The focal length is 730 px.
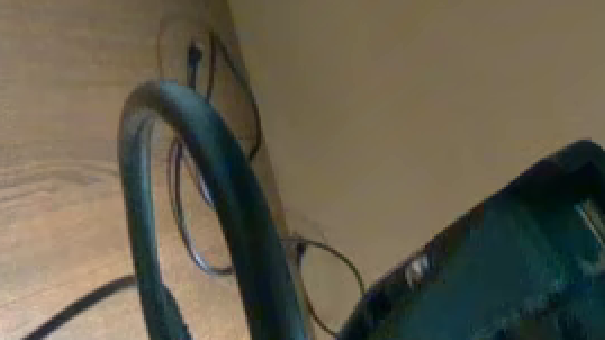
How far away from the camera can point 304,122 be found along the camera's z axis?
1020 millimetres

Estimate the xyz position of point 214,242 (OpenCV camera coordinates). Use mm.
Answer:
(-100, 82, 835)

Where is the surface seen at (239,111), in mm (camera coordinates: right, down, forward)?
(-84, -77, 978)

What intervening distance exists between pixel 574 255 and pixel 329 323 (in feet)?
2.95

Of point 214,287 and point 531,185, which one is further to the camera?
point 214,287

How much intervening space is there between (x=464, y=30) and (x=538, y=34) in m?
0.09

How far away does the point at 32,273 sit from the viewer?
0.56 m

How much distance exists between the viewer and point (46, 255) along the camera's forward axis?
1.878ft

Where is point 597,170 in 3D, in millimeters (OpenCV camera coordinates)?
(63, 0, 156)

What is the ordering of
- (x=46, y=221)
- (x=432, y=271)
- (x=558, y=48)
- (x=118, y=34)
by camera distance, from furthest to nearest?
1. (x=558, y=48)
2. (x=118, y=34)
3. (x=46, y=221)
4. (x=432, y=271)

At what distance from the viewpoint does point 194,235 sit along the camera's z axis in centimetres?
79.5

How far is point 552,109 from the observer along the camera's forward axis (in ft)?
2.95

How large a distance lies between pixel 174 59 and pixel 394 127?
1.009 ft

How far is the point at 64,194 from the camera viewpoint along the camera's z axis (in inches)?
23.97

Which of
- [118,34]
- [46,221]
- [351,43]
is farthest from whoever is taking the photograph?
[351,43]

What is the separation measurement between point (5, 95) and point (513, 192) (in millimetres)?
502

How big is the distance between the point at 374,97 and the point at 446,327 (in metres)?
0.85

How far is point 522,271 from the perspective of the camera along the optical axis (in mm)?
144

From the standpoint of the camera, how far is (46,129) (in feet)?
1.99

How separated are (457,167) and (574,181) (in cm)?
80.2

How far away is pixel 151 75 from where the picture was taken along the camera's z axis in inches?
31.07

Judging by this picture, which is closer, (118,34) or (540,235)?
(540,235)

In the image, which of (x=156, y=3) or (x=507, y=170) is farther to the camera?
(x=507, y=170)
